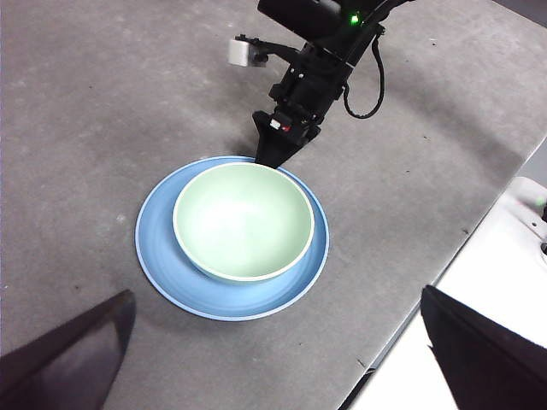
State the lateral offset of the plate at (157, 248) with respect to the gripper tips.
The left-right offset of the plate at (157, 248) with respect to the end effector is 12.8 centimetres left.
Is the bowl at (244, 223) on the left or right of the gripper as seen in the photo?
Relative to the gripper, the bowl at (244, 223) is on the left.
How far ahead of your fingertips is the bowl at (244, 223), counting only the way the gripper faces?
Depth-wise, along the approach, the bowl at (244, 223) lies in front of the fingers by 30.0 centimetres.
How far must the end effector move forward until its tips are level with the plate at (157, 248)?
Looking down the gripper's axis, the fingertips are behind the plate at (157, 248) by 25.9 centimetres.
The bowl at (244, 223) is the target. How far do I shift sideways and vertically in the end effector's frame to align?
The sideways and vertical offset from the gripper's axis to the bowl at (244, 223) is 4.1 centimetres left and 10.2 centimetres down.
